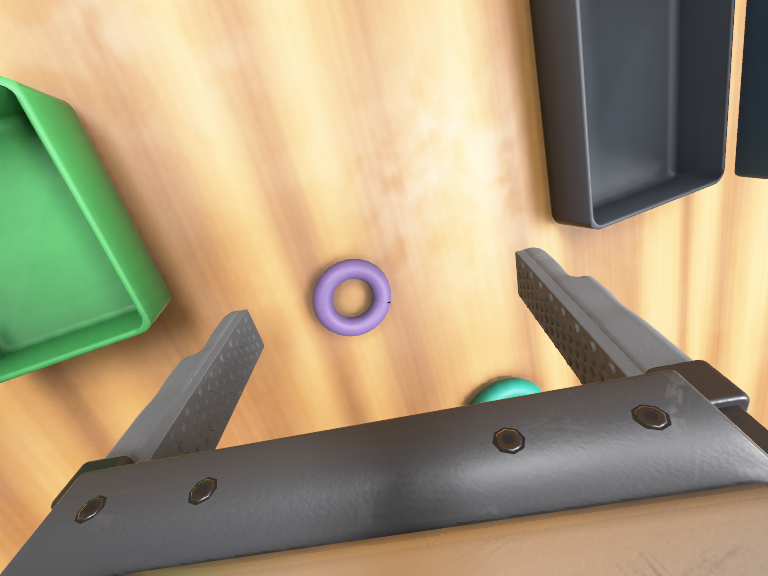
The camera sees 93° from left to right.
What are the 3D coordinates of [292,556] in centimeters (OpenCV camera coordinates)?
(-1.2, 3.5, 4.8)

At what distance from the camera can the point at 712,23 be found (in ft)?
0.71

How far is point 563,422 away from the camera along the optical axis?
5.6cm

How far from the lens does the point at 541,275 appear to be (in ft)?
0.40

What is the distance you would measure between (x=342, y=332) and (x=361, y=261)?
43 mm

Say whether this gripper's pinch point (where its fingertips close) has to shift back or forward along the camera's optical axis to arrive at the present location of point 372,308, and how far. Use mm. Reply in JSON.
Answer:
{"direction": "forward", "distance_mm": 66}

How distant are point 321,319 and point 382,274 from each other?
0.04 meters

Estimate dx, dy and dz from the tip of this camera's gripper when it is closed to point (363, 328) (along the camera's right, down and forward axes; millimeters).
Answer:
(-11, 19, 65)

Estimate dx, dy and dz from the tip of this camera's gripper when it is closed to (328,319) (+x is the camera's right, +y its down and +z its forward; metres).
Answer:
(-0.031, 0.012, 0.057)

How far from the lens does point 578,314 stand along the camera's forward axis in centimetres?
9.9

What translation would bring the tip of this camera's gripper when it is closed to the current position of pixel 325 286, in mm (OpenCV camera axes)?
(-32, -6, 51)

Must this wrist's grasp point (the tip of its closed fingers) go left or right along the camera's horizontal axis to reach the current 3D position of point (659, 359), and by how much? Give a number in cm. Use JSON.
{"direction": "right", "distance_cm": 6.0}

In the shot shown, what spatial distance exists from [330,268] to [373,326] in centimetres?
4.4

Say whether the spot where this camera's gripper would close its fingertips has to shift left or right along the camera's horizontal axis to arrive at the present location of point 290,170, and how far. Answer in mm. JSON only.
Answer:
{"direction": "left", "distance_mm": 49}

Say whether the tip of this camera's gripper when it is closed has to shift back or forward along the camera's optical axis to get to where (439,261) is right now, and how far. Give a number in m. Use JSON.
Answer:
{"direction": "forward", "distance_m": 0.081}

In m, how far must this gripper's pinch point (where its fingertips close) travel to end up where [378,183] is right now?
0.09

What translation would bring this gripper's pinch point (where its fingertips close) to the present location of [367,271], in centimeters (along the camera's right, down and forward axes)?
(-0.9, -1.5, 5.6)

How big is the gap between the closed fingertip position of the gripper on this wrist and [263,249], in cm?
8.5

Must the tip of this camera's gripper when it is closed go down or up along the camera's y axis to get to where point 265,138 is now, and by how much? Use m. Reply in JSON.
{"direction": "up", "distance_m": 0.082}

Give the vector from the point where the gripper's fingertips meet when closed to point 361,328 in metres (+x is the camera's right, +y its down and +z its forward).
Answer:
(-0.013, 0.019, 0.065)
